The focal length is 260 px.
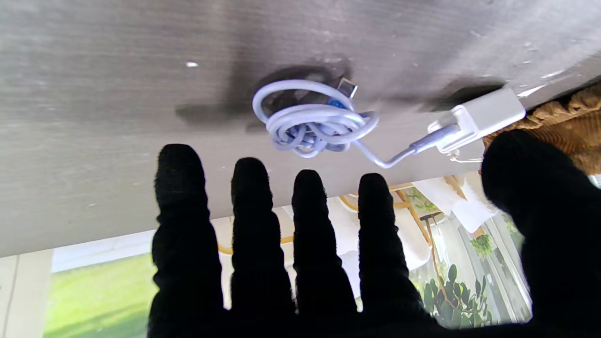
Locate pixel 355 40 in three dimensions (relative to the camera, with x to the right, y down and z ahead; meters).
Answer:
(0.018, -0.047, 0.094)

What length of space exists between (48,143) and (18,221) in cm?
16.6

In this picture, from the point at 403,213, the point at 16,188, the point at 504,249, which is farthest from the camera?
the point at 504,249

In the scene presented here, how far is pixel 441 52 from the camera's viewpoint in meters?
0.12

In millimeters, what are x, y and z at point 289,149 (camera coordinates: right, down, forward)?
(-9, -9, 131)

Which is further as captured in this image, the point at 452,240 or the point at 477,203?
the point at 477,203

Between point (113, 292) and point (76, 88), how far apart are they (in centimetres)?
42.1

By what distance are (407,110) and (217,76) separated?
0.13 metres

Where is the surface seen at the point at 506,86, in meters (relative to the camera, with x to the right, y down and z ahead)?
(0.136, -0.055, 0.172)

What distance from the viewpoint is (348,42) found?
0.10m

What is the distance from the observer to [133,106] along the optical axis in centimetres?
10.0

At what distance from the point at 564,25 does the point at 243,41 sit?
0.479ft

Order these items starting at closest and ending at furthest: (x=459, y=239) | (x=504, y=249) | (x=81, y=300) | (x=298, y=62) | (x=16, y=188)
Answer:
(x=298, y=62), (x=16, y=188), (x=81, y=300), (x=459, y=239), (x=504, y=249)

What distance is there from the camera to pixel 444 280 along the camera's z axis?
0.63 m

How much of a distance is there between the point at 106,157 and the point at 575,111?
1.185ft

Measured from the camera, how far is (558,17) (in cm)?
10.9

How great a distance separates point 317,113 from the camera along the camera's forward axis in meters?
0.10

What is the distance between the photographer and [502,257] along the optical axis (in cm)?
76.6

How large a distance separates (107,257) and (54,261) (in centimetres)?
6.7

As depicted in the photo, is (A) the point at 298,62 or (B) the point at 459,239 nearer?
(A) the point at 298,62

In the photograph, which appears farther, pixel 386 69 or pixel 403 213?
pixel 403 213

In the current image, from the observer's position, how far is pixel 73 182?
0.519 ft

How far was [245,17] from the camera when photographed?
74mm
